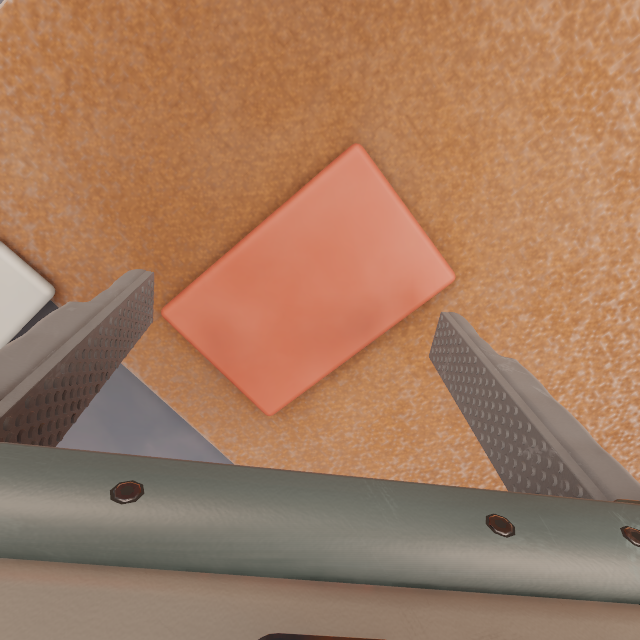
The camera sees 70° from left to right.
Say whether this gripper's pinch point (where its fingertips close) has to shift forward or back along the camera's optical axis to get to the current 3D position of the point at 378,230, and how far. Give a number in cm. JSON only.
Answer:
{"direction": "forward", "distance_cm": 2.9}

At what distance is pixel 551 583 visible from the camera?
6.5cm

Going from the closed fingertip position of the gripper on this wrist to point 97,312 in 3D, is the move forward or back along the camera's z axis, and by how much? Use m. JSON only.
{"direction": "back", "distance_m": 0.060}

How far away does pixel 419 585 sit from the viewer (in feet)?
0.206

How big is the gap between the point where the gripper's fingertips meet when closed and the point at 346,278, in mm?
49

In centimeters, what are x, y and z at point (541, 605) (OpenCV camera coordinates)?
(2.9, 3.8, 6.0)

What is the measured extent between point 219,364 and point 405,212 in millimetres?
133

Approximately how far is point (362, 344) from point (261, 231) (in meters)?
0.085

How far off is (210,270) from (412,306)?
4.41 inches

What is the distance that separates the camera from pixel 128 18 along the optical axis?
203 millimetres

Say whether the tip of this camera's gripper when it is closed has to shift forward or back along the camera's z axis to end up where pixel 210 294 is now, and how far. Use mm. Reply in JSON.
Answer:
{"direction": "forward", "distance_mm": 38}

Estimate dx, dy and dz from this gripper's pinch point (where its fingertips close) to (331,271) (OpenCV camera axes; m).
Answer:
(0.016, -0.024, 0.036)

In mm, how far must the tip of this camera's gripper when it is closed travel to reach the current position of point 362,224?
63

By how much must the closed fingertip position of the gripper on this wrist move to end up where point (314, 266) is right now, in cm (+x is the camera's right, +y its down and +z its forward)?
(0.7, -2.7, 3.4)

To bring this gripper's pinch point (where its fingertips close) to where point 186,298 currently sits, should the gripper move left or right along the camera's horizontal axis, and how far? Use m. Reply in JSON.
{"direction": "left", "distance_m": 0.062}

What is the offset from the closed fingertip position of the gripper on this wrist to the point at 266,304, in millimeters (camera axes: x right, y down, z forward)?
(-20, -7, 41)

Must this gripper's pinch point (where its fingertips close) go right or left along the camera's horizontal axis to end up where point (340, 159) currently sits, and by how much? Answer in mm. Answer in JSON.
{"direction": "right", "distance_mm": 20}

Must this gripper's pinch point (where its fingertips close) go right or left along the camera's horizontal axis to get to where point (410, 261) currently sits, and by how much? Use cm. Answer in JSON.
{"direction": "right", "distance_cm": 5.8}

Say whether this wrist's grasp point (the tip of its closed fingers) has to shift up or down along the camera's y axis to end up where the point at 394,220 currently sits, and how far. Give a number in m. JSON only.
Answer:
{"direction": "up", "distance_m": 0.050}

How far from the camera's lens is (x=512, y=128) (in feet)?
0.749
